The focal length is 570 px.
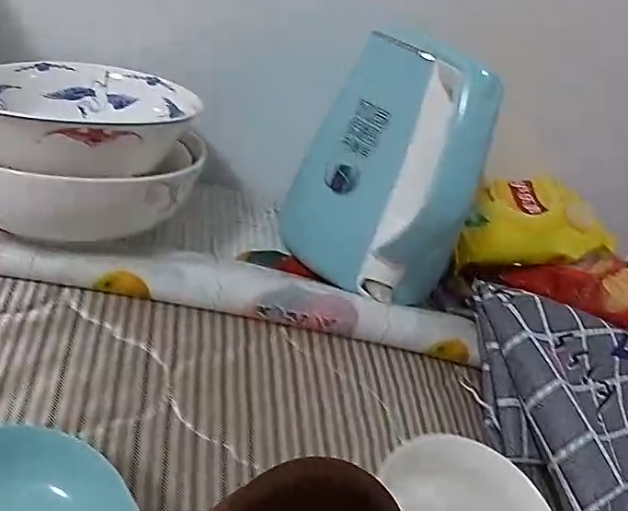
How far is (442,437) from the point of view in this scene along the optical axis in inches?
10.85

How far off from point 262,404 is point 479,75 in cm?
24.9

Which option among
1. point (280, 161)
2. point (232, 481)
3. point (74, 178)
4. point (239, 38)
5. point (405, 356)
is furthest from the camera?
point (280, 161)

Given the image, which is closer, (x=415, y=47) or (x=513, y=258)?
(x=415, y=47)

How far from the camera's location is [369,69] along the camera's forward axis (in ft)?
1.343

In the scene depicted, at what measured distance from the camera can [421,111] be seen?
38.4 centimetres

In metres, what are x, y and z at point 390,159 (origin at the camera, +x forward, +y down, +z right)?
(0.401, -0.070, 0.056)

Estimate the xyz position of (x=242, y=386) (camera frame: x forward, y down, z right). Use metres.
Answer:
(0.334, 0.079, -0.043)

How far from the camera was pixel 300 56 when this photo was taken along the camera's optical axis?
49.6 cm

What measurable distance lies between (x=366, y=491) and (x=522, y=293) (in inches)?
13.92

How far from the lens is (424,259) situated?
1.433ft

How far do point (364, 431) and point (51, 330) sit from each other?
205 mm

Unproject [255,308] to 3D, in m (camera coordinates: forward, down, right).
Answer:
(0.376, 0.036, -0.039)

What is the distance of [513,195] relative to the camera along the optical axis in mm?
542

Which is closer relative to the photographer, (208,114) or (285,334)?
(285,334)

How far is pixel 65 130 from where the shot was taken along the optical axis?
1.010 ft

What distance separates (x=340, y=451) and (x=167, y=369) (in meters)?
0.115

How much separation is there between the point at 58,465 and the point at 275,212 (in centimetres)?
35.7

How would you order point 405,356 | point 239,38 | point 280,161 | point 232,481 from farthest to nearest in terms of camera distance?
1. point 280,161
2. point 239,38
3. point 405,356
4. point 232,481

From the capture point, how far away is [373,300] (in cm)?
41.4

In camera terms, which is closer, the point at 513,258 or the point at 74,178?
the point at 74,178

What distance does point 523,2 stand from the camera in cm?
49.6

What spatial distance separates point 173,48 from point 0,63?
152 mm
